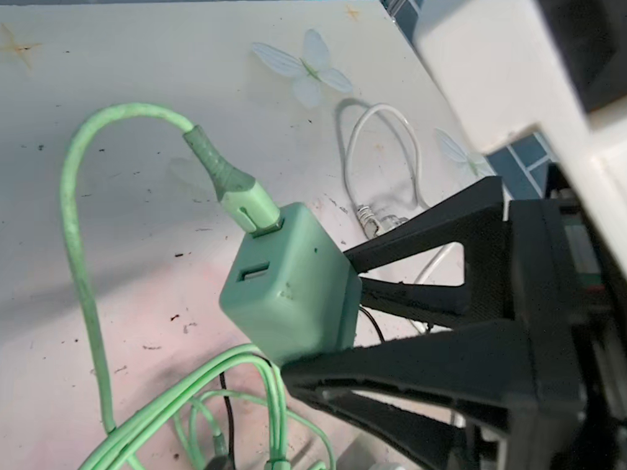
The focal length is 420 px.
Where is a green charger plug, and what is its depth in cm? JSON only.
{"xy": [292, 287], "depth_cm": 12.4}
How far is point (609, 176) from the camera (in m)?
0.077
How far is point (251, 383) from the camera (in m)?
0.274
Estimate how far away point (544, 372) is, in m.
0.094
